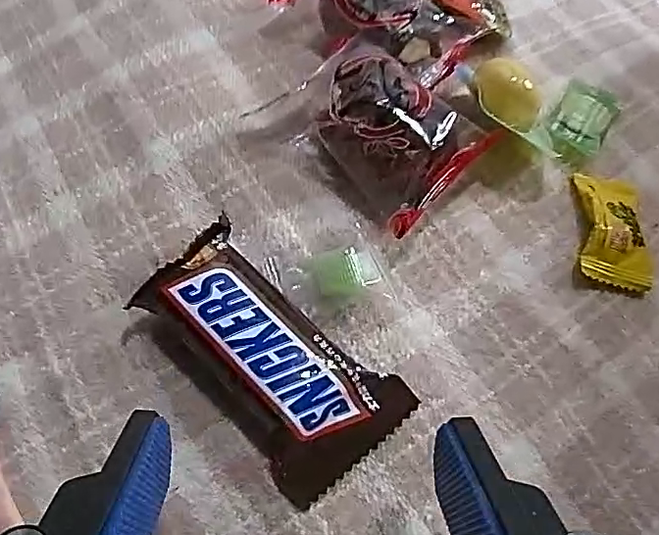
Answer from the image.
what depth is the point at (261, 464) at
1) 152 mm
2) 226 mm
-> 1
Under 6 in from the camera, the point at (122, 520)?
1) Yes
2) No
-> 1
